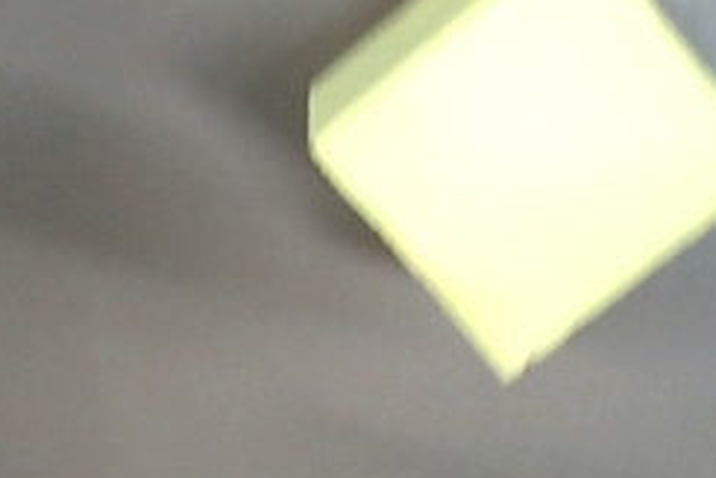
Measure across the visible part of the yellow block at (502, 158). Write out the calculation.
Actual size: about 6.5 cm
Endpoints: (393, 247), (669, 24)
Size in the image = sqrt((669 - 393)^2 + (247 - 24)^2) = 355 px
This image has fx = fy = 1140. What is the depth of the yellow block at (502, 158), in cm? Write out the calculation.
Distance = focal length * actual size / size in the image = 1140 * 6.5 / 355 = 20.9 cm
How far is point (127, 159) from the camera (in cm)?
26.5
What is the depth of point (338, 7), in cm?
25.7
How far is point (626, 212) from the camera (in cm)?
21.2
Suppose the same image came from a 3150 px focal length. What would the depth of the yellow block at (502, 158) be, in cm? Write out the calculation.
Distance = focal length * actual size / size in the image = 3150 * 6.5 / 355 = 57.7 cm
